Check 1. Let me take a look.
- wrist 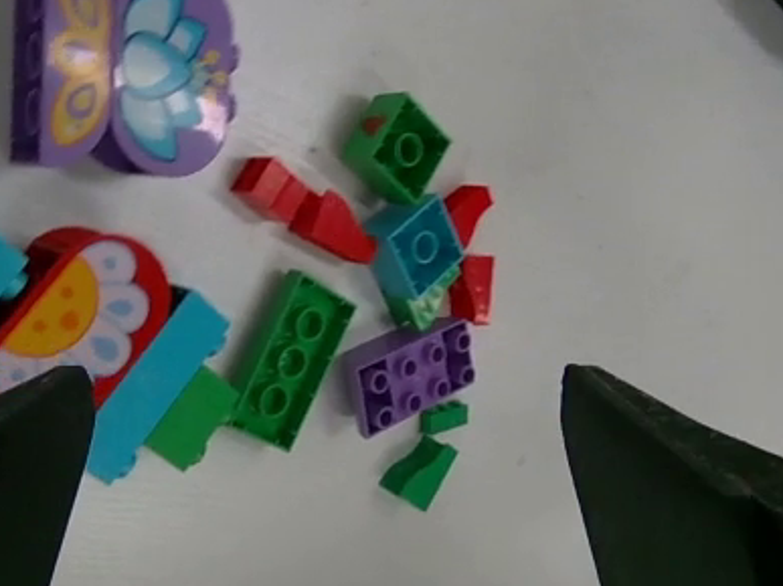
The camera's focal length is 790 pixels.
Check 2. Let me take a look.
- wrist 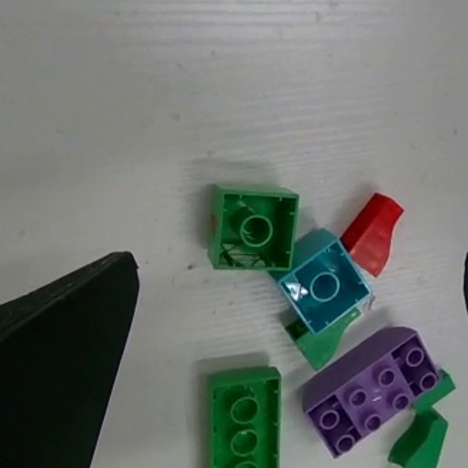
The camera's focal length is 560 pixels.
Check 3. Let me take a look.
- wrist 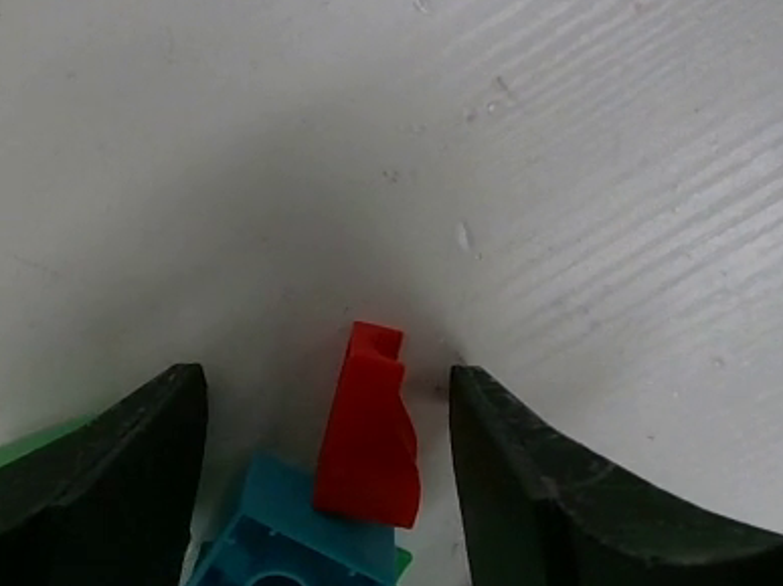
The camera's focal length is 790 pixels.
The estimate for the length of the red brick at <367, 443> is 35 mm.
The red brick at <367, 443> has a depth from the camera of 138 mm.
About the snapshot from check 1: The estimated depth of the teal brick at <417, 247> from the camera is 328 mm.
